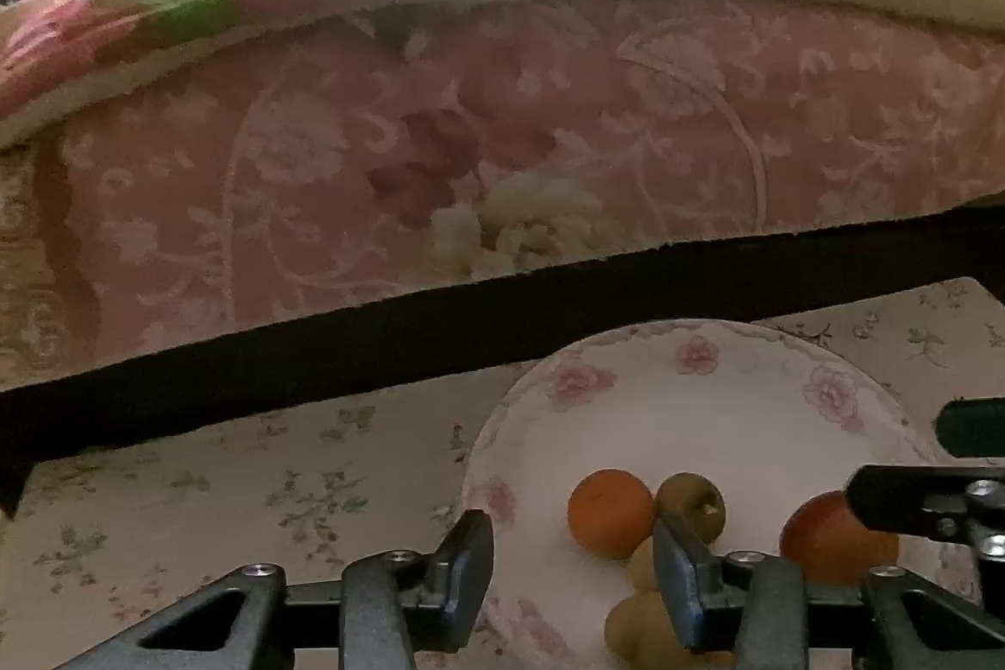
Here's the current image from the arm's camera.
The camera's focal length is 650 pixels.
Quick check: width of the orange fruit @ (610, 506)? Measure in centimeters.
=> 3.0
Which object has the greater depth, the plate @ (753, 408) or the orange fruit @ (610, 506)?
=> plate
